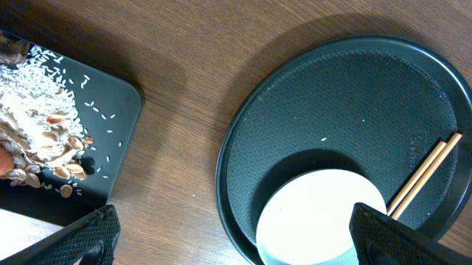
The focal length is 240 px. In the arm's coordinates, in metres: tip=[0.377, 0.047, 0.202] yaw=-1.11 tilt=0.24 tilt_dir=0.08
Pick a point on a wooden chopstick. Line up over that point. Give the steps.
Wooden chopstick: at (456, 137)
Where the gripper would land: (221, 120)
Gap right in the picture ~ 0.327 m
Gap up in the picture ~ -0.024 m
Picture right, in the arm's axes = (cos(yaw), sin(yaw)) = (cos(-1.11), sin(-1.11)) = (0.445, -0.896)
Picture up, in the arm's axes = (-sin(yaw), cos(yaw)) = (0.896, 0.445)
Move = gap right * picture right + gap up * picture up = 0.327 * (0.445, -0.896) + (-0.024) * (0.896, 0.445) = (0.124, -0.304) m
Goal = tip + move = (0.377, 0.047) + (0.124, -0.304) = (0.501, -0.257) m
Distance to move = sqrt(0.124**2 + (-0.304)**2) = 0.328 m
Lined up before moving (within 0.02 m)? 0.328 >= 0.02, so no
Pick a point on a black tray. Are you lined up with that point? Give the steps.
Black tray: at (367, 93)
Where the gripper would land: (221, 120)
Gap right in the picture ~ 0.190 m
Gap up in the picture ~ 0.036 m
Picture right, in the arm's axes = (cos(yaw), sin(yaw)) = (cos(-1.11), sin(-1.11)) = (0.445, -0.896)
Picture up, in the arm's axes = (-sin(yaw), cos(yaw)) = (0.896, 0.445)
Move = gap right * picture right + gap up * picture up = 0.190 * (0.445, -0.896) + 0.036 * (0.896, 0.445) = (0.117, -0.154) m
Goal = tip + move = (0.377, 0.047) + (0.117, -0.154) = (0.494, -0.107) m
Distance to move = sqrt(0.117**2 + (-0.154)**2) = 0.193 m
Lined up (within 0.02 m)? 0.193 >= 0.02, so no
